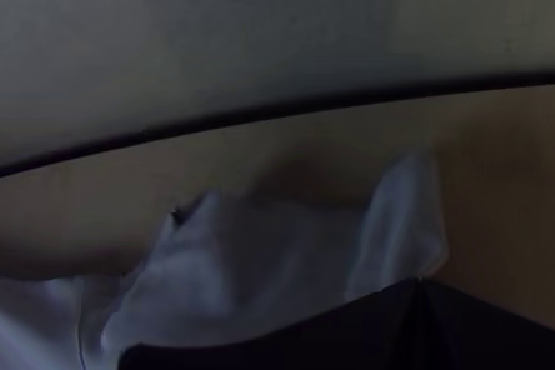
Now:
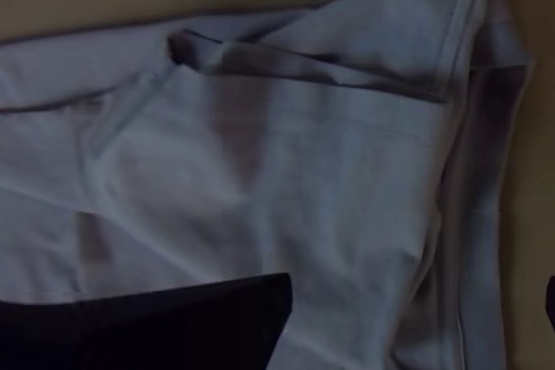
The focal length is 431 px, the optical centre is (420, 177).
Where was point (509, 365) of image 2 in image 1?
out of view
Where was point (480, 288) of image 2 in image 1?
out of view
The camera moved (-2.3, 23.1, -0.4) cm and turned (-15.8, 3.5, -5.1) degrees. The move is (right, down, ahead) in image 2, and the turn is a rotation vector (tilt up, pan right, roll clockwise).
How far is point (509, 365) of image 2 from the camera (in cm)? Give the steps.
Match in image 1: out of view, so can't triangulate
Estimated depth ≈ 18.2 cm
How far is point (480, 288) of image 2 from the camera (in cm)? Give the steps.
Match in image 1: out of view, so can't triangulate
Estimated depth ≈ 18.1 cm
